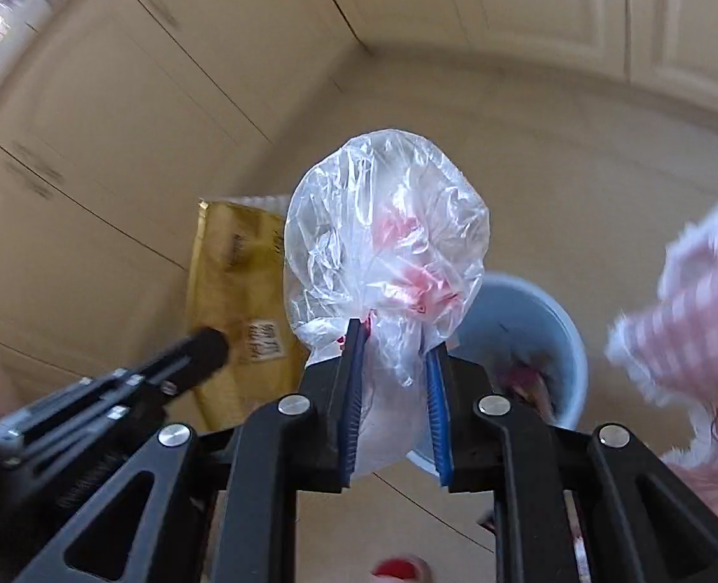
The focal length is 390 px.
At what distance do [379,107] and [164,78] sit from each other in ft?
1.928

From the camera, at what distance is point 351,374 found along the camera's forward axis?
3.77 inches

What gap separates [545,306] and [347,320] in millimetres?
345

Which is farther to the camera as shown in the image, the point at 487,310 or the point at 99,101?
the point at 99,101

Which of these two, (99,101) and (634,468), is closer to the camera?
(634,468)

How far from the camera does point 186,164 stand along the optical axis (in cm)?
87.3

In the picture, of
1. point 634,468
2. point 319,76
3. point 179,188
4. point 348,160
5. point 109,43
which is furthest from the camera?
point 319,76

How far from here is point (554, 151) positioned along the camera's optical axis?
720mm

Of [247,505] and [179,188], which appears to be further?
[179,188]

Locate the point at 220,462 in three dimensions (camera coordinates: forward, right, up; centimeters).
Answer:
(6.9, -2.7, -3.4)

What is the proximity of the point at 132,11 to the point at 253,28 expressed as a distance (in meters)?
0.329

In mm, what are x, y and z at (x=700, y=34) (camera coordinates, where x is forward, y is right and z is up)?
(366, 583, 417)

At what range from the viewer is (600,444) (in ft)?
0.205

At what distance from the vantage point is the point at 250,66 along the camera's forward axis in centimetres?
85.9

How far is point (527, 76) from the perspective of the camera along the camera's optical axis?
2.647 ft

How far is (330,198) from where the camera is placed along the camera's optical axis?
135 mm

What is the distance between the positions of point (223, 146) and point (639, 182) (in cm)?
97.3

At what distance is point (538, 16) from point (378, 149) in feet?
2.545

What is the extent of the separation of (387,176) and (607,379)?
611 mm

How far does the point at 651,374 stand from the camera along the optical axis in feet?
0.619

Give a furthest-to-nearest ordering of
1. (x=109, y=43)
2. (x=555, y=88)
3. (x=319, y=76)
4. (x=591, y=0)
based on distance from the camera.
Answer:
(x=319, y=76), (x=555, y=88), (x=109, y=43), (x=591, y=0)

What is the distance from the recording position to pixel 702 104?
1.593 feet

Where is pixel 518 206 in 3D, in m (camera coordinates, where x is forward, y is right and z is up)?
(0.725, 0.316, 0.164)
